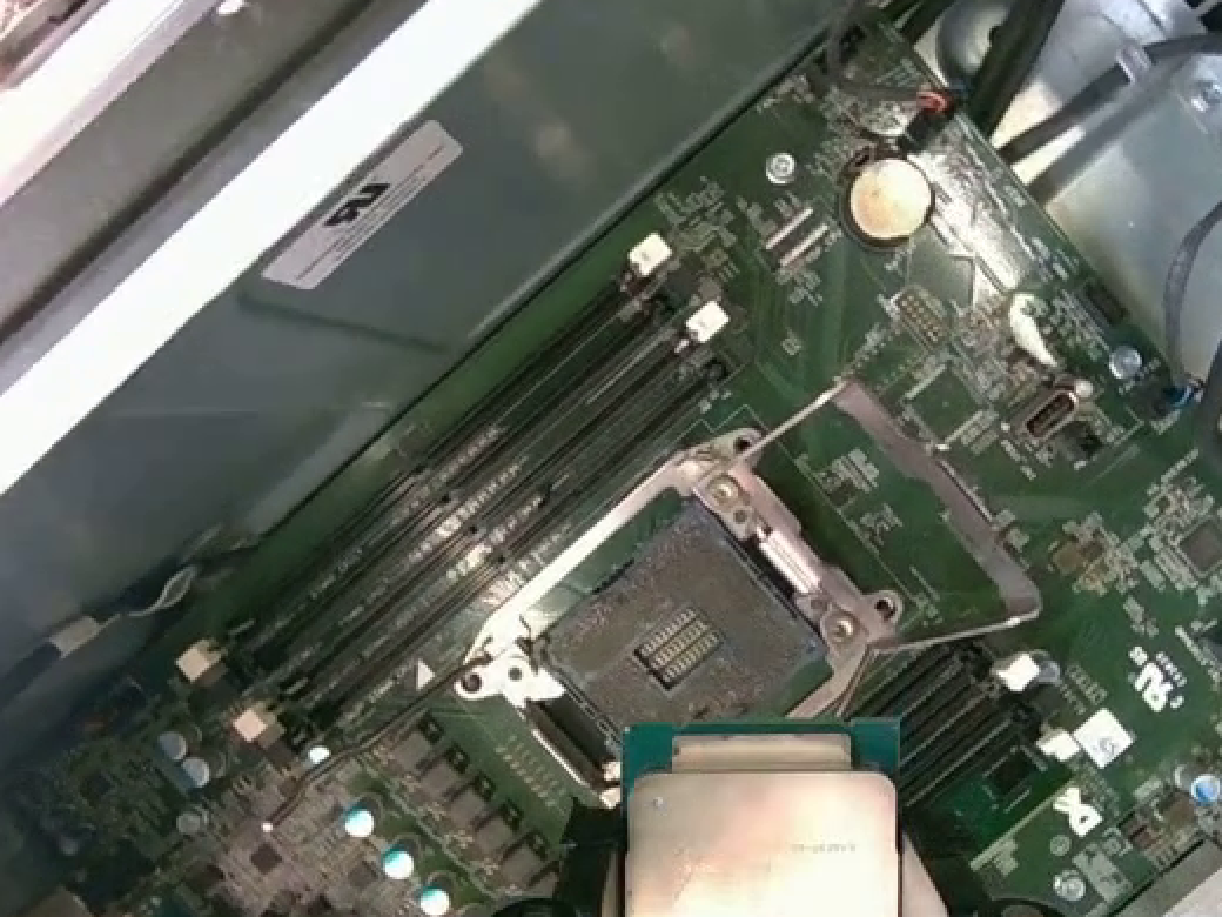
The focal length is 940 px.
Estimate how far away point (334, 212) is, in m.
0.120
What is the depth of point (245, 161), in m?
0.086
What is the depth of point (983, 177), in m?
0.235
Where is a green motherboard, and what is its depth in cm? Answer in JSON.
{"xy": [1180, 549], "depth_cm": 24.5}
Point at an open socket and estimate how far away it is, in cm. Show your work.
Location: (675, 643)
Edge pixels: (512, 704), (959, 484)
Size in pixels = sqrt((959 - 512)^2 + (704 - 484)^2) = 498 px
True size ≈ 12.9 cm
Distance from the camera = focal length * true size / size in pixels = 940 * 12.9 / 498 = 24.3 cm
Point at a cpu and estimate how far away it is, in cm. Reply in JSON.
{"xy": [757, 889], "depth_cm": 14.8}
